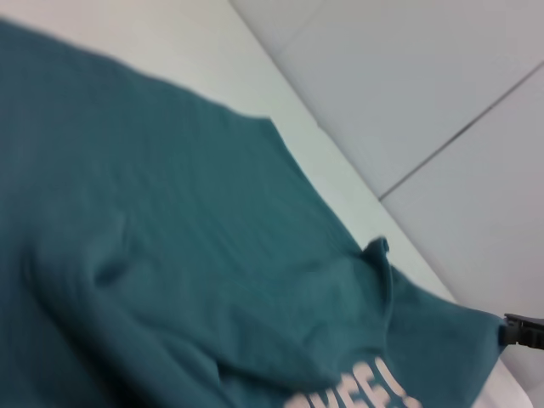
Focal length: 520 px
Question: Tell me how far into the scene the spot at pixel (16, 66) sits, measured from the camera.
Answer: 35.5 cm.

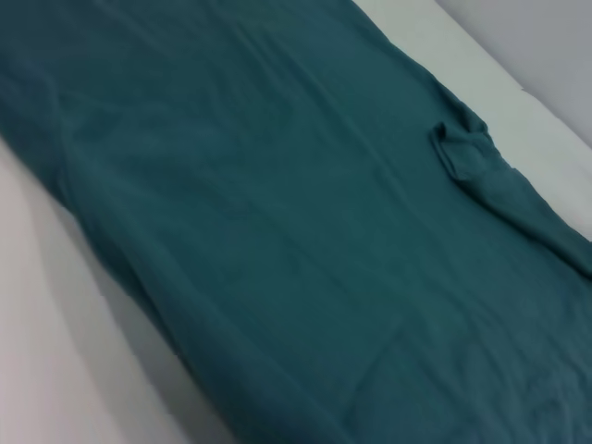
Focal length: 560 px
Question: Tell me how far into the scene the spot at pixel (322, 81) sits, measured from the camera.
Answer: 48.6 cm.

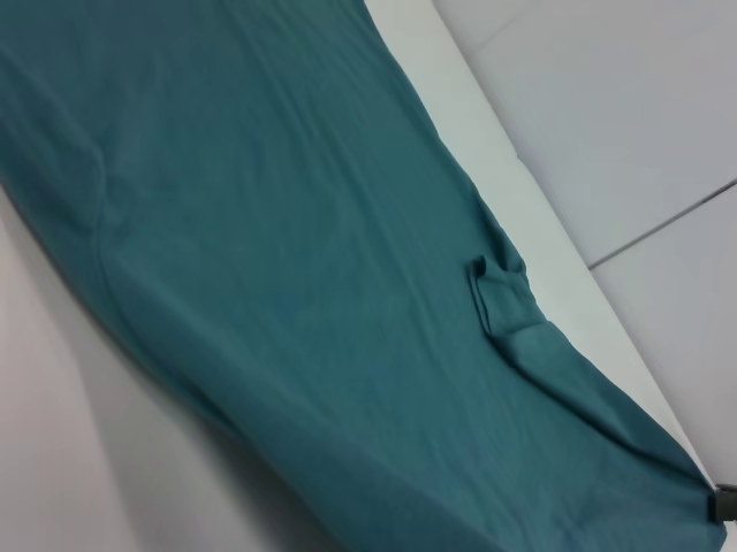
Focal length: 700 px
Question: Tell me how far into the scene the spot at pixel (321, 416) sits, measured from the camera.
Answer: 31.6 cm.

